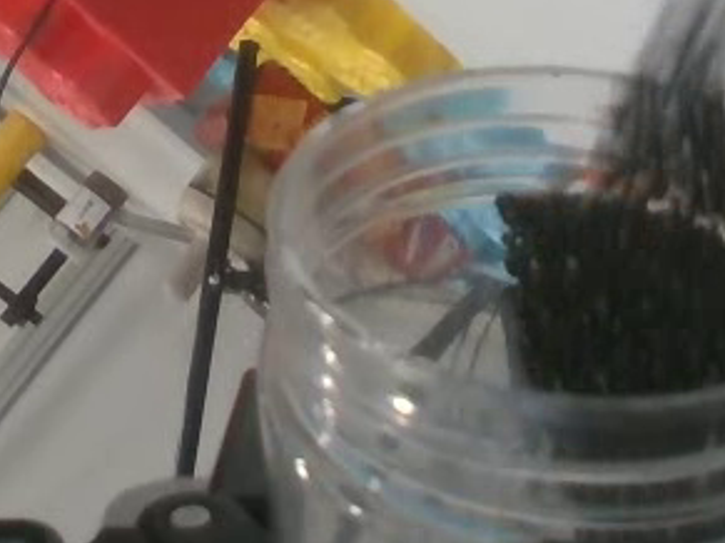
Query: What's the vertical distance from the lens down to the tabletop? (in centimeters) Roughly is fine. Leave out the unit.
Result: 23
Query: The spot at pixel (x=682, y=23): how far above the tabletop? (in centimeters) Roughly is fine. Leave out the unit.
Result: 0
